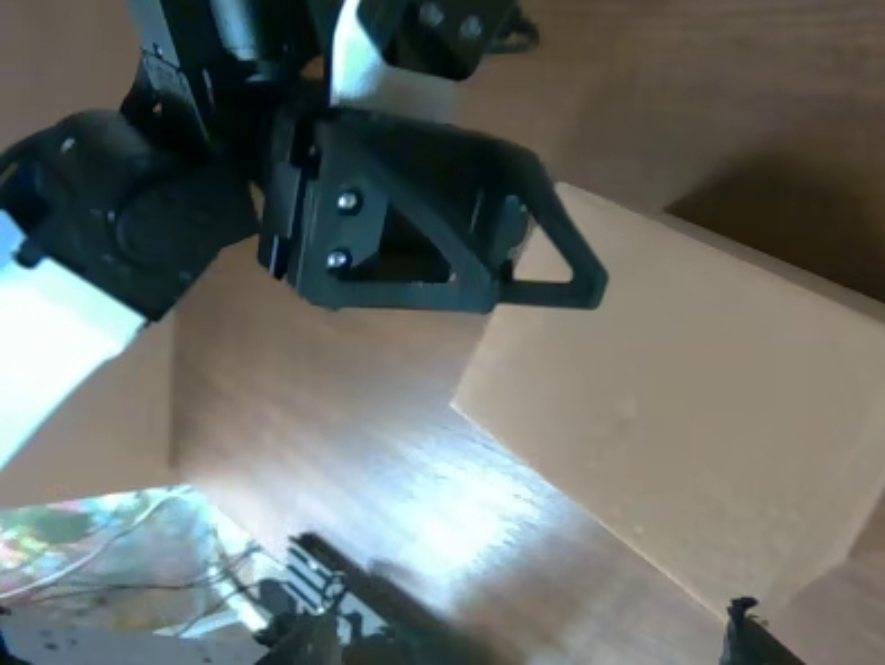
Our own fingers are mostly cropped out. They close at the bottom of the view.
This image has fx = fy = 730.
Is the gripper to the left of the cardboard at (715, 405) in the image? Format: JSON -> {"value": true}
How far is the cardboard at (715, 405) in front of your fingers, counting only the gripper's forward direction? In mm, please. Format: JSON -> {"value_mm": 214}
